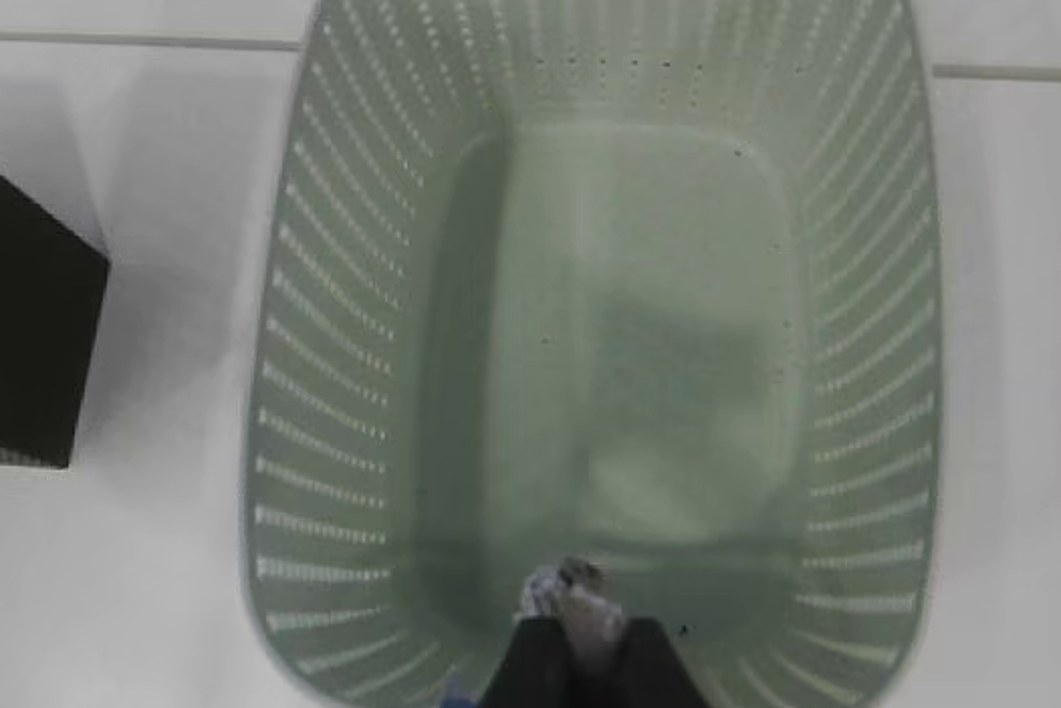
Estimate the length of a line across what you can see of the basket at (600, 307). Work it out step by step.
True size ~ 15.8 cm
Opposite edges: (257, 367), (938, 367)
Apparent size = 938 - 257 = 681 px
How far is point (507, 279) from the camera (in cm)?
32.5
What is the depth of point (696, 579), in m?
0.299
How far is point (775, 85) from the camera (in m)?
0.315
